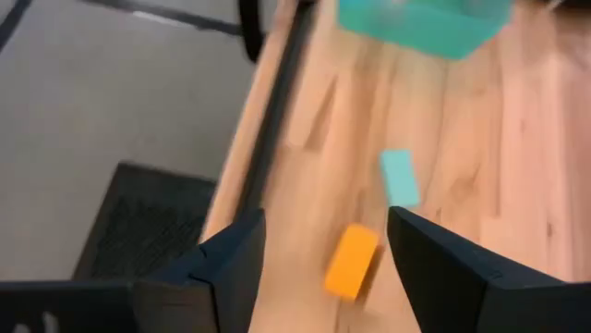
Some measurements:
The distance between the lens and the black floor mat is 552 mm.
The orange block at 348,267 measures 31 mm across.
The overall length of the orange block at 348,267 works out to 62 mm.
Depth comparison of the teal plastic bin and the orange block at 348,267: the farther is the teal plastic bin.
